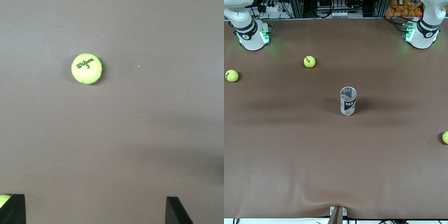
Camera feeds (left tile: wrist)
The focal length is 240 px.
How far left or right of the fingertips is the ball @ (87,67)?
0.042 meters to the left.
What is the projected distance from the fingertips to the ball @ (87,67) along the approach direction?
Approx. 0.367 meters.
